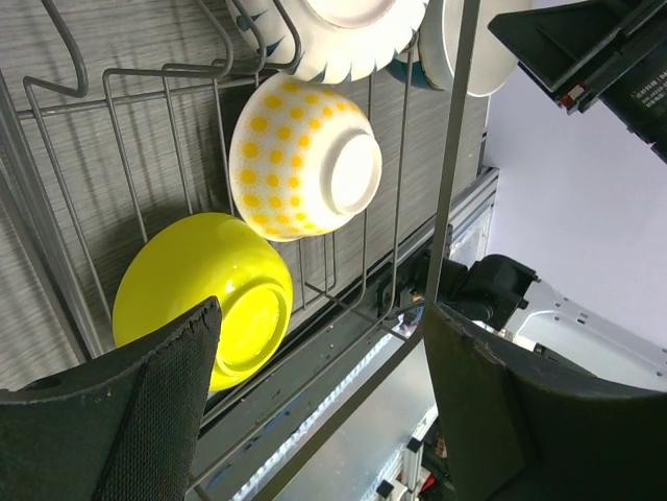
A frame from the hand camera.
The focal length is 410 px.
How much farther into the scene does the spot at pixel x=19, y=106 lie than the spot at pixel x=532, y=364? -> Approx. 9.6 cm.
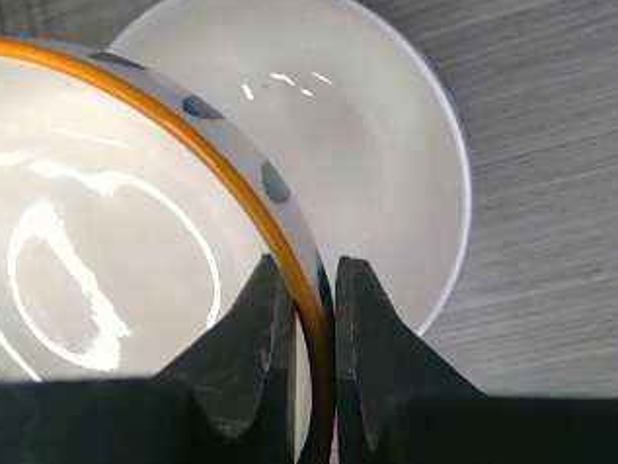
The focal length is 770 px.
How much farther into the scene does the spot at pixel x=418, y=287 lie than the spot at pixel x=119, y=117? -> Approx. 9.3 cm.
